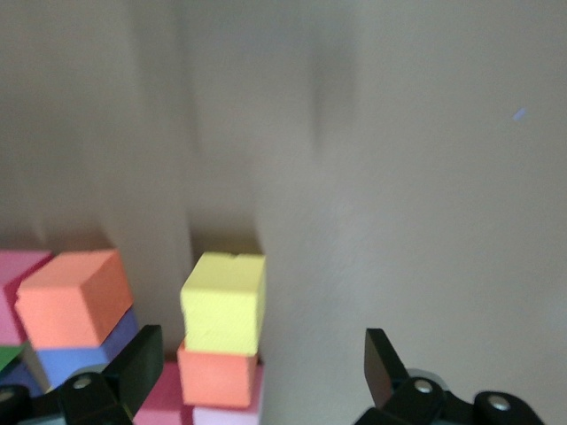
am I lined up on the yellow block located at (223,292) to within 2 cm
no
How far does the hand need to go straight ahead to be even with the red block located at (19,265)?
Approximately 14.3 cm.
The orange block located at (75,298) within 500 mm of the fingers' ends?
yes
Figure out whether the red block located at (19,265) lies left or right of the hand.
I'm going with left.
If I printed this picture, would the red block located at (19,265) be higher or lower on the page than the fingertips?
The red block located at (19,265) is higher in the picture.
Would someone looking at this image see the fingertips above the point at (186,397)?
Yes.
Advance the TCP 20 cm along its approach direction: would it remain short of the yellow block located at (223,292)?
no
